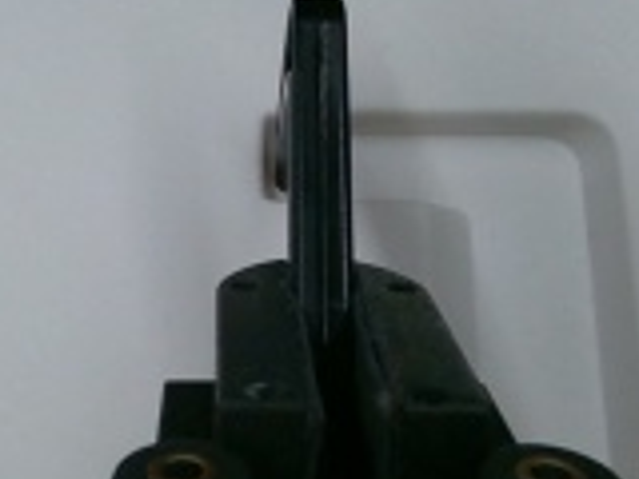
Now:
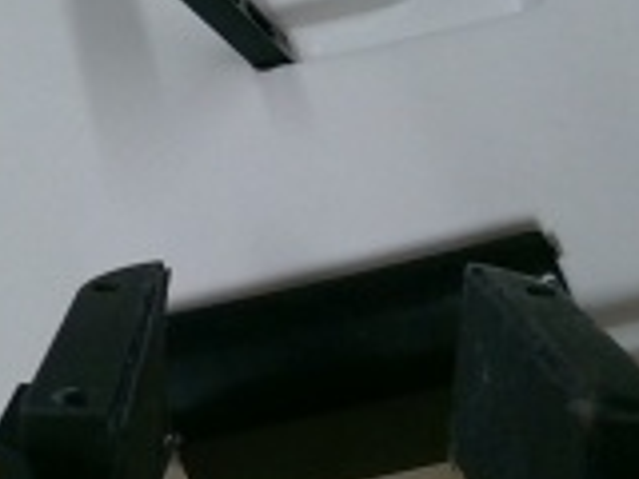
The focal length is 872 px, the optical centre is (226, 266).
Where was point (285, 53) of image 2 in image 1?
moved
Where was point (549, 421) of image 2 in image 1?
on the gripper
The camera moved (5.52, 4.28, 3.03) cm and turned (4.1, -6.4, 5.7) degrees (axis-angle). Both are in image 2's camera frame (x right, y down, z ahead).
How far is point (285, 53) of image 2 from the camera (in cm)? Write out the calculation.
Same point in image 1: it moved, so can't triangulate
Estimated depth ≈ 16.4 cm
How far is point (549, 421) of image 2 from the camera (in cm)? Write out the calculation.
Same point in image 1: it moves with the camera, so can't triangulate
Estimated depth ≈ 7.7 cm
